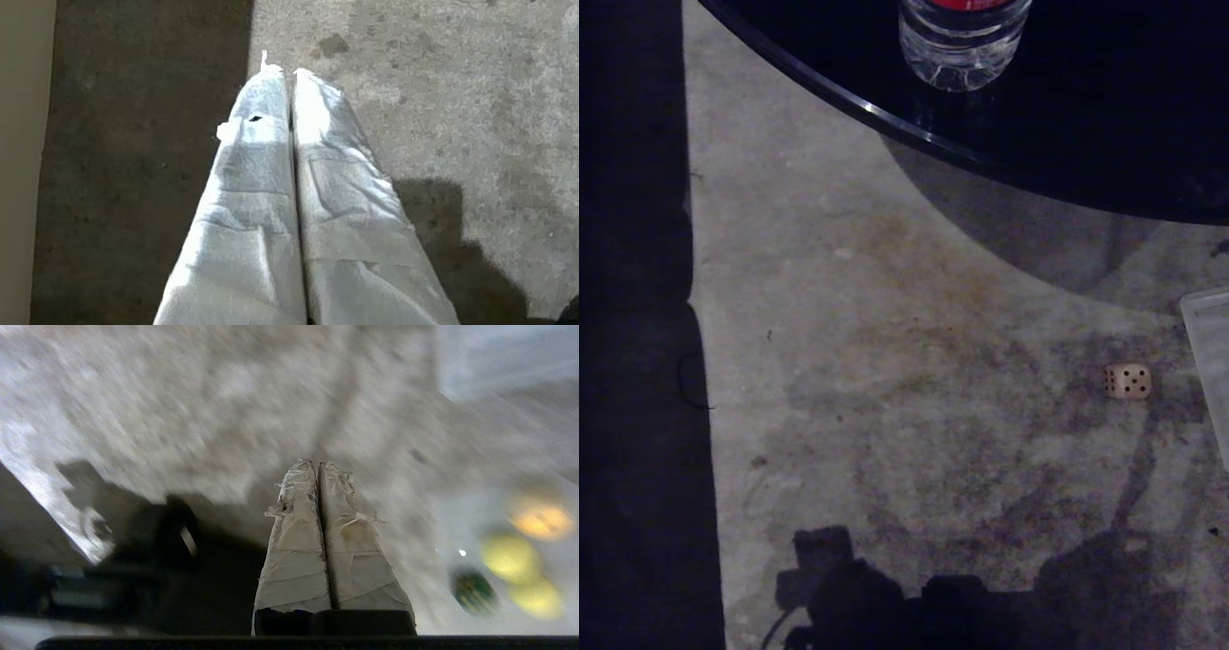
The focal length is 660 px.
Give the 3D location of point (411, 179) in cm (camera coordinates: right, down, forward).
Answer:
(10.4, 1.4, 57.9)

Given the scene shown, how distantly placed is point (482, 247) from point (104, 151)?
339mm

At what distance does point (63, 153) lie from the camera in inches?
21.39

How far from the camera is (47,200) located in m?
0.55

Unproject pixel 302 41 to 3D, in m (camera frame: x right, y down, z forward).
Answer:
(0.010, -0.103, 0.555)

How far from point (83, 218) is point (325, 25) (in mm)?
266

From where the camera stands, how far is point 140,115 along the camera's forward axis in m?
0.55

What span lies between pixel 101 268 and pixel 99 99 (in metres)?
0.15

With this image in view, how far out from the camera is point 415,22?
56.3 centimetres

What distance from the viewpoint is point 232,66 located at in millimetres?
551

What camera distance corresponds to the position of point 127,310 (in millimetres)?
567

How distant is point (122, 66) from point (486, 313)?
0.38 meters

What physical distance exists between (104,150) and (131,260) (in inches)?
3.87

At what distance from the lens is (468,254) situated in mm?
594

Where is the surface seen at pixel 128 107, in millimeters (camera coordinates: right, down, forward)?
(-138, -46, 545)

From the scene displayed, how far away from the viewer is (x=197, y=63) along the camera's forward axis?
547 mm

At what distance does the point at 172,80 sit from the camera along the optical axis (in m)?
0.55
